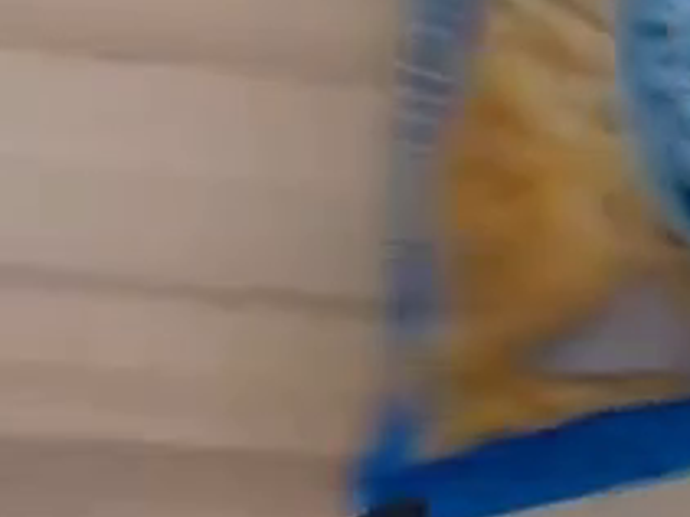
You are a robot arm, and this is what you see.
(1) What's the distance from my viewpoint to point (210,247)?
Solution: 195 millimetres
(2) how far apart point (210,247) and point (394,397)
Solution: 41 millimetres
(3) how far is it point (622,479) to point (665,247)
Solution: 50 millimetres
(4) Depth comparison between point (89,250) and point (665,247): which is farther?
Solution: point (89,250)
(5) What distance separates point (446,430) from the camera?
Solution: 161 millimetres
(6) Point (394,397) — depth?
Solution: 193 millimetres
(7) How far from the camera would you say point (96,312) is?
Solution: 198 millimetres
